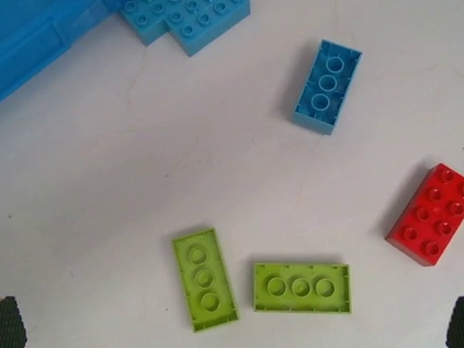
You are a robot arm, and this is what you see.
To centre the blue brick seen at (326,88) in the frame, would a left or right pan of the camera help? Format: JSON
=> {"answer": "right"}
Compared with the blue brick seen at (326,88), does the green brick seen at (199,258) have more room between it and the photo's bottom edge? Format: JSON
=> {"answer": "no"}
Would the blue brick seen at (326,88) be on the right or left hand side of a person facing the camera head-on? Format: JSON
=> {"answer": "left"}
